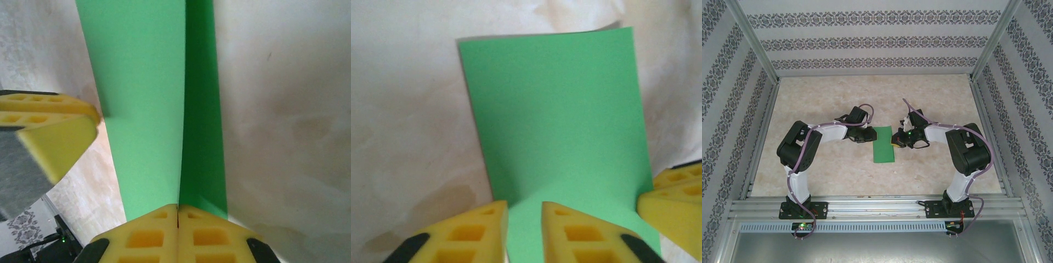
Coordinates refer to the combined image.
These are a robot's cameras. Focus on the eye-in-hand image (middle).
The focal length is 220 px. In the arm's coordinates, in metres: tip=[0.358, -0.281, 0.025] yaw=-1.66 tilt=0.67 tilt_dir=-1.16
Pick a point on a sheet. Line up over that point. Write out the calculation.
Sheet: at (559, 114)
Where the gripper would land: (511, 202)
Offset right in the image ≈ 0.025 m
Offset up in the image ≈ 0.041 m
Image right, in the arm's axes = (cos(yaw), sin(yaw)) = (cos(-1.66), sin(-1.66)) = (-0.089, -0.996)
Image up, in the arm's axes = (-sin(yaw), cos(yaw)) = (0.996, -0.089)
Move = offset right × image right + offset up × image up = 0.025 × (-0.089, -0.996) + 0.041 × (0.996, -0.089) = (0.039, -0.029) m
Goal = tip + move = (0.358, -0.281) + (0.039, -0.029) = (0.397, -0.310) m
Length of the move = √(0.039² + (-0.029)²) = 0.049 m
Lined up before the move (within 0.02 m)? 0.049 ≥ 0.02, so no
